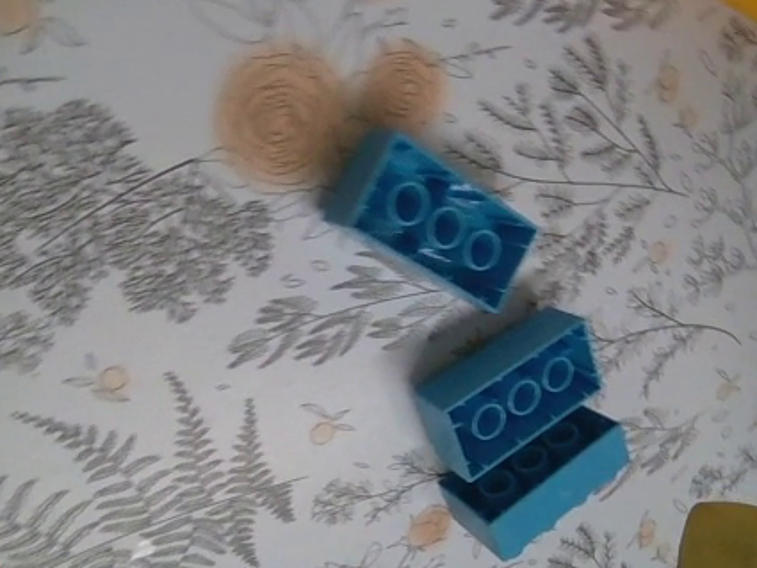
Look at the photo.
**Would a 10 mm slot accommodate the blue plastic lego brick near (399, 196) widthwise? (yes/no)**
no

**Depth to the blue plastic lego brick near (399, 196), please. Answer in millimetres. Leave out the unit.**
209

